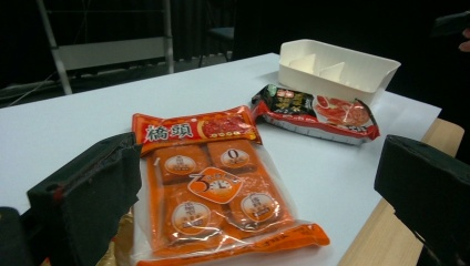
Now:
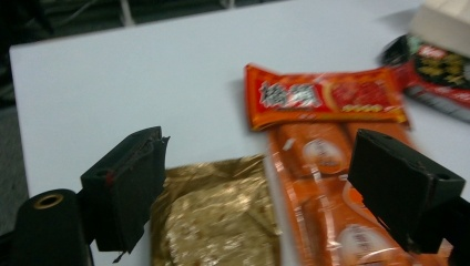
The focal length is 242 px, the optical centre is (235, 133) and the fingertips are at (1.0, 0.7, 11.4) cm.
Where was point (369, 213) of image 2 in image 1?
[204, 194]
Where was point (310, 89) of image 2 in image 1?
[187, 126]
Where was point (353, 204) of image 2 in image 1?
[194, 190]
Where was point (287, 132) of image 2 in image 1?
[157, 154]
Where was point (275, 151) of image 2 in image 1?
[149, 169]
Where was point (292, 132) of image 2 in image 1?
[160, 153]
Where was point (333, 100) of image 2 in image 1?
[203, 131]
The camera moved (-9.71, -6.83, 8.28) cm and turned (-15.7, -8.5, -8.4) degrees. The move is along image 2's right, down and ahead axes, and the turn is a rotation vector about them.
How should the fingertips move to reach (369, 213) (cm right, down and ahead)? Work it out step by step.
Match in image 1: (204, 194)
Lens distortion: small
Without the rotation = (204, 194) rotated by (15.7, 8.5, 8.4) degrees = (237, 124)
Parallax in x = 237 - 369 = -132 px
Pixels from centre = 237 - 235 = 2 px
Depth = (focal length × move right - pixels from centre × move ahead) / parallax = (242 × (-9.71) - 2 × 8.28) / (-132) = (-2349.82 - 16.56) / (-132) = -2366.38 / (-132) = 17.9 cm
Right of the camera = (x - centre x) × depth / focal length = (369 - 235) × 17.9 / 242 = 9.9 cm
Down from the camera = (y - centre y) × depth / focal length = (213 - 133) × 17.9 / 242 = 5.9 cm
Offset = (right, down, depth) - fingertips = (9.9, 5.9, 17.9) - (1.0, 0.7, 11.4) = (8.9, 5.2, 6.5) cm
Between the fingers? no
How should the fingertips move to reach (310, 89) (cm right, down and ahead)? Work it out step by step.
Match in image 1: (187, 126)
Lens distortion: small
Without the rotation = (187, 126) rotated by (15.7, 8.5, 8.4) degrees = (229, 54)
Parallax in x = 229 - 310 = -81 px
Pixels from centre = 229 - 235 = -6 px
Depth = (focal length × move right - pixels from centre × move ahead) / parallax = (242 × (-9.71) - (-6) × 8.28) / (-81) = (-2349.82 - (-49.68)) / (-81) = -2300.14 / (-81) = 28.4 cm
Right of the camera = (x - centre x) × depth / focal length = (310 - 235) × 28.4 / 242 = 8.8 cm
Down from the camera = (y - centre y) × depth / focal length = (89 - 133) × 28.4 / 242 = -5.2 cm
Offset = (right, down, depth) - fingertips = (8.8, -5.2, 28.4) - (1.0, 0.7, 11.4) = (7.8, -5.9, 17.0) cm
Between the fingers? no
